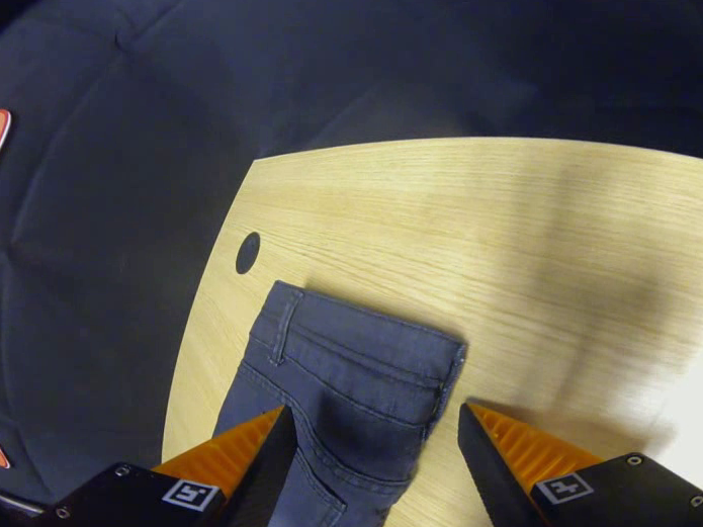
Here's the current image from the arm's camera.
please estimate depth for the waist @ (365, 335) 6.6 in
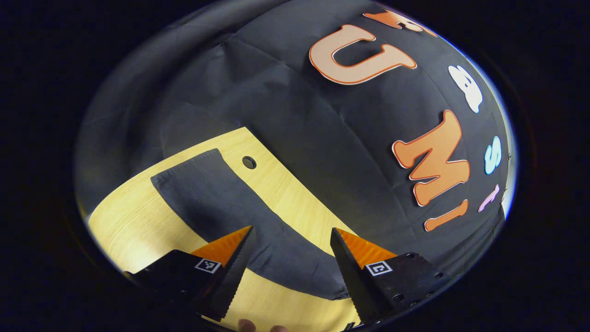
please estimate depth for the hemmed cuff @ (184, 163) 11.7 in
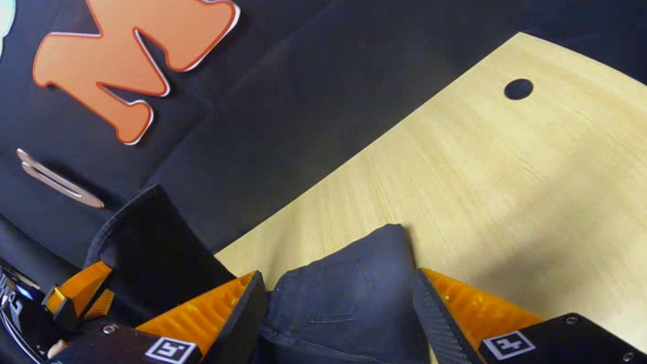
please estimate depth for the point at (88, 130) 16.9 in
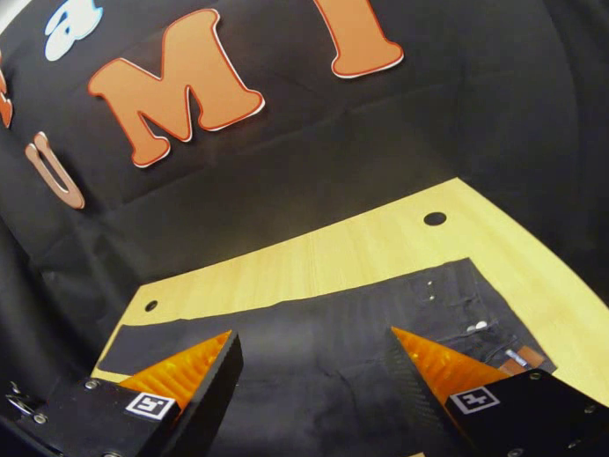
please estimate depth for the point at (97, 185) 23.8 in
